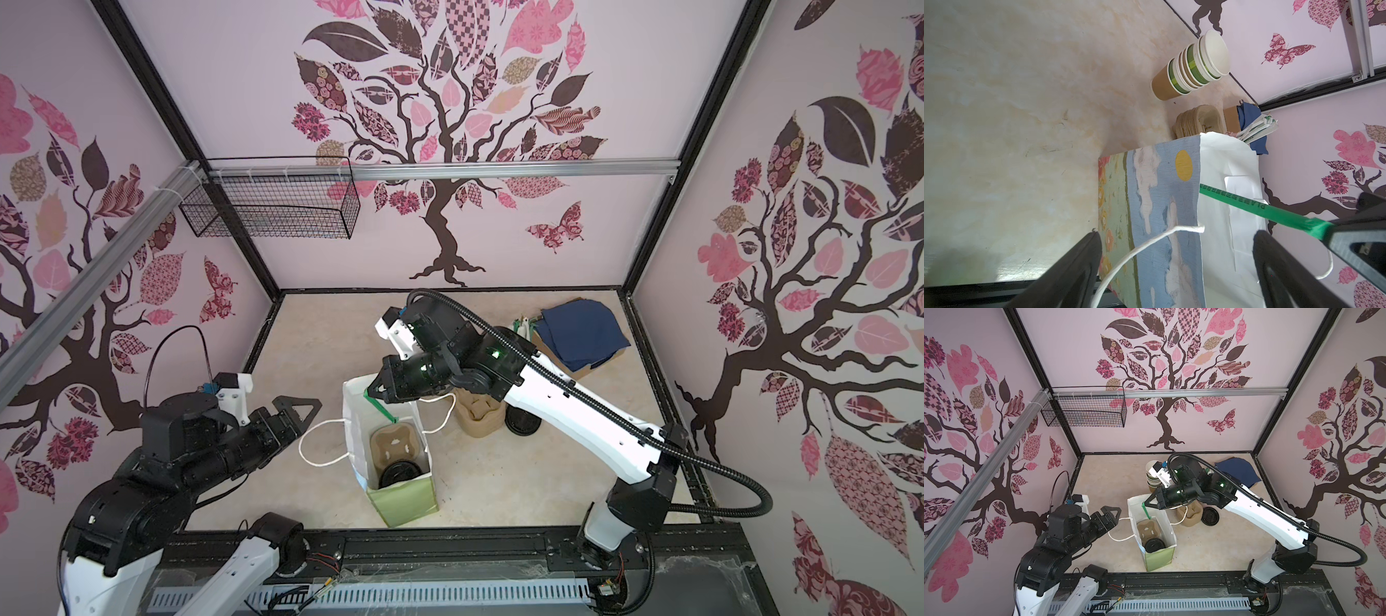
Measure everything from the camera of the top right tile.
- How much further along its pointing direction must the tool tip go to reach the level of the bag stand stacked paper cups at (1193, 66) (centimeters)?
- 32.5 cm
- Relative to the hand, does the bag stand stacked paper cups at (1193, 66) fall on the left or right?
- right
